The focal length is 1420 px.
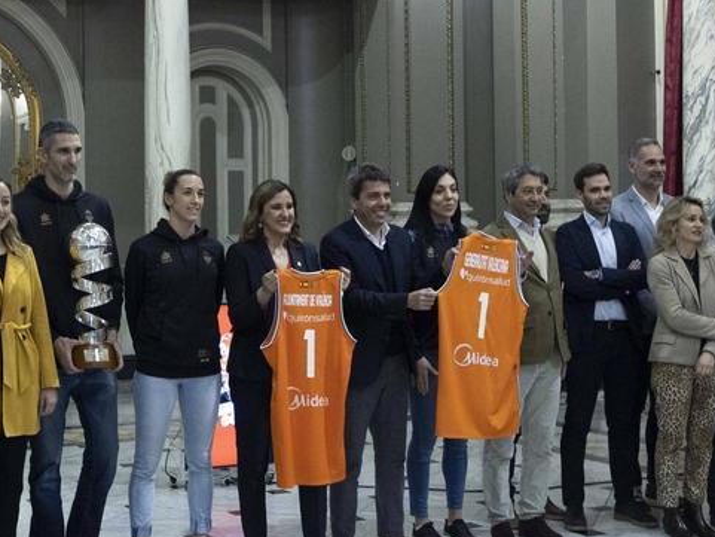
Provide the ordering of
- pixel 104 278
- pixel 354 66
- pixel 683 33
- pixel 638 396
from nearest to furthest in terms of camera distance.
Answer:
pixel 104 278
pixel 638 396
pixel 683 33
pixel 354 66

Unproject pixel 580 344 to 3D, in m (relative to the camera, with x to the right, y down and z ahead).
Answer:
(0.97, 0.33, 6.29)

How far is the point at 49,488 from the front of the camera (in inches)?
206

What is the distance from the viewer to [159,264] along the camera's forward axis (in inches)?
206

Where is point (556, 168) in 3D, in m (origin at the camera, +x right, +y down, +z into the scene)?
(1.51, -0.76, 10.92)

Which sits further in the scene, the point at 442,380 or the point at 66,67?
the point at 66,67

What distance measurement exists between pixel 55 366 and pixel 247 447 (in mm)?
786

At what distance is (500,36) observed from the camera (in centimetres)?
1156

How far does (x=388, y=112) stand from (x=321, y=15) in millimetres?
1402

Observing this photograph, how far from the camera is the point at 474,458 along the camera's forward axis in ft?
28.6

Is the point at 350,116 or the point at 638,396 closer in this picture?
the point at 638,396

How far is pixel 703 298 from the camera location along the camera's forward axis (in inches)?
237

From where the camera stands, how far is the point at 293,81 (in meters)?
12.2

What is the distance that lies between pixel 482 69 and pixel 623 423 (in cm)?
569

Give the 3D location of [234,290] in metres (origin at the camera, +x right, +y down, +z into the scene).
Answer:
(-0.46, 0.08, 5.26)

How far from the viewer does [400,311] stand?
545 centimetres

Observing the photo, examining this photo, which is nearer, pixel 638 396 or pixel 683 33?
pixel 638 396

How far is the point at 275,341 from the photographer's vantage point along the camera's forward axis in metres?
5.23

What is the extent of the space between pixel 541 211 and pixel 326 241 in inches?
42.9

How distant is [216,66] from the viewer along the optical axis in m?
12.0

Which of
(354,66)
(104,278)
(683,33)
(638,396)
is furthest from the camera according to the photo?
(354,66)

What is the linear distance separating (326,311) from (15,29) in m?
6.79

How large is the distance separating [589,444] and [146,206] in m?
4.16
